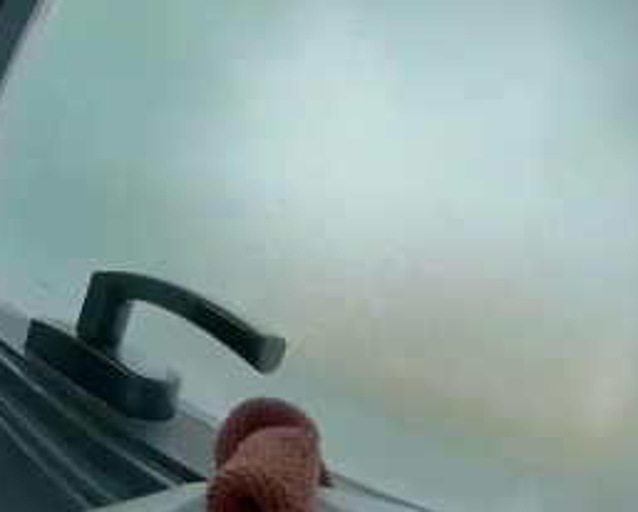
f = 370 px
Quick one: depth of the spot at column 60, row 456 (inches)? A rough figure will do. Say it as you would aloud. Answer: Five inches.
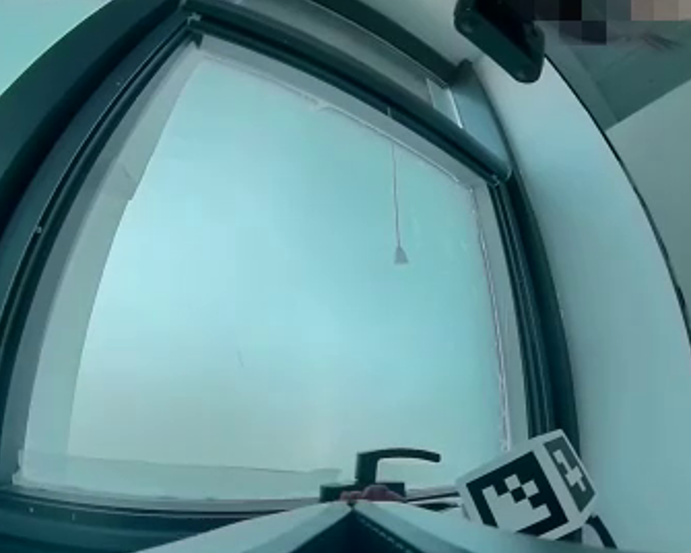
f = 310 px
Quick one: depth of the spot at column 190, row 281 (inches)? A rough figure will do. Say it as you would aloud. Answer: Fourteen inches.
